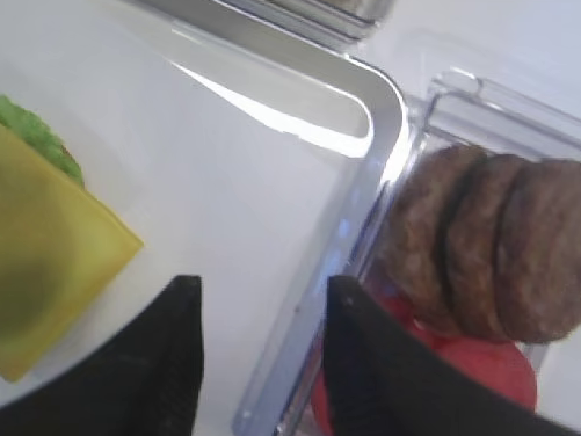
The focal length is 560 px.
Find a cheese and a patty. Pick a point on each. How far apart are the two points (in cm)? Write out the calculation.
Cheese: at (7, 248), depth ≈ 24.9 cm
Patty: at (554, 227), depth ≈ 25.9 cm
Difference across the image ≈ 24.4 cm
Depth difference = 25.9 - 24.9 = 1.0 cm
Straight-line distance = √(difference across the image² + depth difference²) = √(24.4² + 1.0²) = 24.4 cm
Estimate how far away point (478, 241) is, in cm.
24.7
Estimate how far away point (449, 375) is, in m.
0.08
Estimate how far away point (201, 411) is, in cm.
29.6
